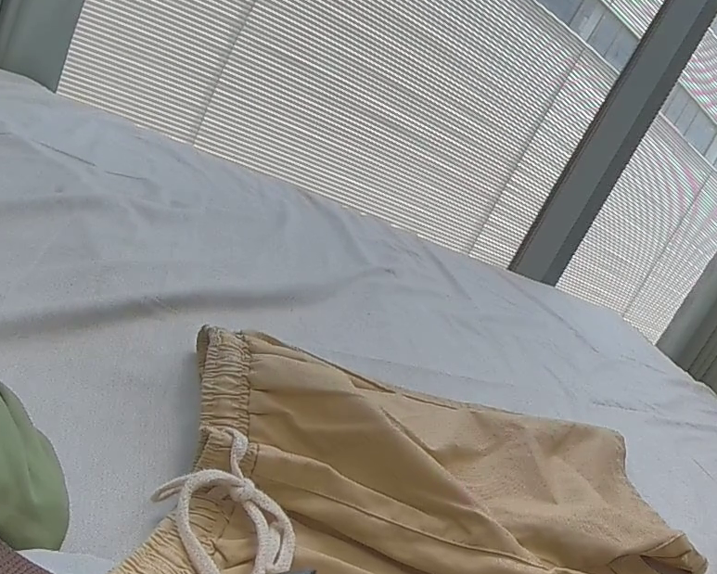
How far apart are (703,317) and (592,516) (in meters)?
1.705

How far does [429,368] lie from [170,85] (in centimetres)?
84.6

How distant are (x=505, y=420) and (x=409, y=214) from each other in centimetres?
94.0

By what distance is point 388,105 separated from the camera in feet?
3.762

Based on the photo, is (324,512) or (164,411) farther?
(164,411)

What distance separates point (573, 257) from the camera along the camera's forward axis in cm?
142.1

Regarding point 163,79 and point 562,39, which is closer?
point 163,79

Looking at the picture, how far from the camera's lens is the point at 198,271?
1.662 feet

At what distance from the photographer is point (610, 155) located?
124.4cm

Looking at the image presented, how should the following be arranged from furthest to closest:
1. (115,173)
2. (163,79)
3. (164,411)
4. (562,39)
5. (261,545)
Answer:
(562,39) > (163,79) > (115,173) > (164,411) > (261,545)

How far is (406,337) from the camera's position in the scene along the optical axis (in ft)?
1.882

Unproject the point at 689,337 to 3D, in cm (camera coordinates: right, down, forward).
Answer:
(127.1, 18.1, 155.0)

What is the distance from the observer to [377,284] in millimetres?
700

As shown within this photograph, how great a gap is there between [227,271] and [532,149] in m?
1.050

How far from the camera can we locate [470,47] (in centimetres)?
113.1

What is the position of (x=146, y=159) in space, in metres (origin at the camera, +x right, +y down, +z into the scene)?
(-0.338, -0.196, 0.762)

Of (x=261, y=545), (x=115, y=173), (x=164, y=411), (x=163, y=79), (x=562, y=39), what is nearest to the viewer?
(x=261, y=545)

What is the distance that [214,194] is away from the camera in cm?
77.1

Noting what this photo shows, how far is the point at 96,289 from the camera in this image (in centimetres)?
39.7

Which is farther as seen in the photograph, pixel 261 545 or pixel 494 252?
pixel 494 252

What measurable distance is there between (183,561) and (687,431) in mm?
808

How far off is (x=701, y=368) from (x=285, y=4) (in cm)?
193.8

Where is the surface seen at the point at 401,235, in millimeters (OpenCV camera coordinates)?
(90, -111, 1055)
